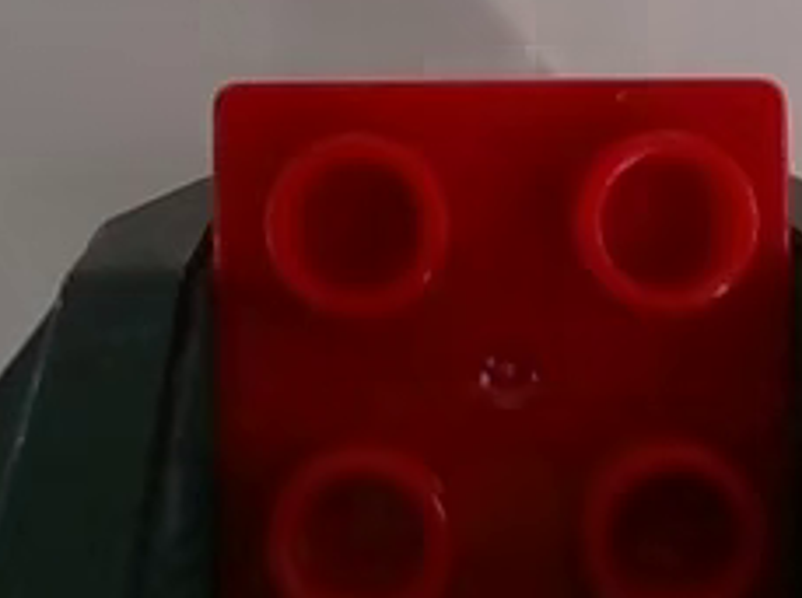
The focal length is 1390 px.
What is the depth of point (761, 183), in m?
0.076
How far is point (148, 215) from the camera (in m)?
0.086
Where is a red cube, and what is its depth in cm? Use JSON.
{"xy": [506, 400], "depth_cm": 7.5}
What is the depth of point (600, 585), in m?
0.073
